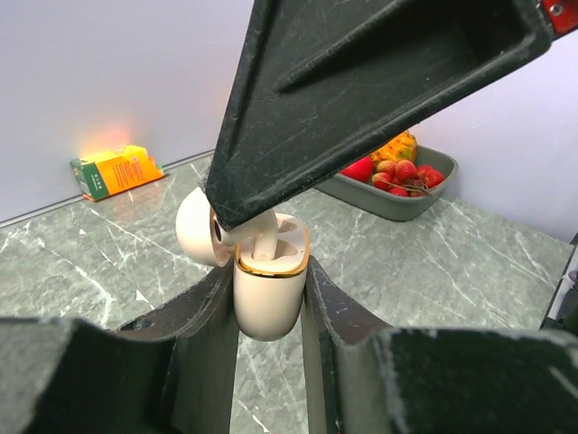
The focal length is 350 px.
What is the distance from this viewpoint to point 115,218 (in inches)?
24.48

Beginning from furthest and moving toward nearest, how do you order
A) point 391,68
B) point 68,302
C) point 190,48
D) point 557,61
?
point 190,48, point 557,61, point 68,302, point 391,68

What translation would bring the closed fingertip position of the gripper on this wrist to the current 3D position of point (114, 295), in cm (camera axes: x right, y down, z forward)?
(-23.2, 8.6, 33.3)

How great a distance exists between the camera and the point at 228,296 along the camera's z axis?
109 millimetres

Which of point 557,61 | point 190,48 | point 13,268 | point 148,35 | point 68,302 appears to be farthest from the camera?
point 190,48

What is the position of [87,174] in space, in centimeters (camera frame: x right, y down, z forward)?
(-36.2, -8.0, 63.3)

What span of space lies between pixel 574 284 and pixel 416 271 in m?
0.24

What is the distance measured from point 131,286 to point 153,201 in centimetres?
22.2

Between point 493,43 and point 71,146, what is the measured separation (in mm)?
741

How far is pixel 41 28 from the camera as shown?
1.784 feet

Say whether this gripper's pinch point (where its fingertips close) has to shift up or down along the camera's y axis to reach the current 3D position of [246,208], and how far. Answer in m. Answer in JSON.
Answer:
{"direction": "up", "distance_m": 0.020}

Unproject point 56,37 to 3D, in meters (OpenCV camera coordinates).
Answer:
(-0.372, -0.292, 0.562)

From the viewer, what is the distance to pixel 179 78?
742 millimetres

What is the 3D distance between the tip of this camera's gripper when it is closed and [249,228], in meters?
0.06

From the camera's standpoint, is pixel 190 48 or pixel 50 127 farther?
pixel 190 48

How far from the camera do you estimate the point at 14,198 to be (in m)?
0.62

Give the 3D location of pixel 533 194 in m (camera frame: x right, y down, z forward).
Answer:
(0.481, -0.048, 0.686)

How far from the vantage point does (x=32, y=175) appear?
24.81 inches

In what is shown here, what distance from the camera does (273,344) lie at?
0.43m

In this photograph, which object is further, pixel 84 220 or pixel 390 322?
pixel 84 220

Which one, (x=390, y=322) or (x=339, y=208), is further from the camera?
(x=339, y=208)

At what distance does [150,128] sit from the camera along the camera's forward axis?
75.3 cm

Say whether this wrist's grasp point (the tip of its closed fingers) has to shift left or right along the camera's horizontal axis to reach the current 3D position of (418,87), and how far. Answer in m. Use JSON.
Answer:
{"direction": "right", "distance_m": 0.036}

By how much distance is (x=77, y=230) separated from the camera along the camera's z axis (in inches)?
23.26

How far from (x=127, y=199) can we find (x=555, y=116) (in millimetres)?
793

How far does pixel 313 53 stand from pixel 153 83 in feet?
2.38

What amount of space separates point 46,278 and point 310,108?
553 millimetres
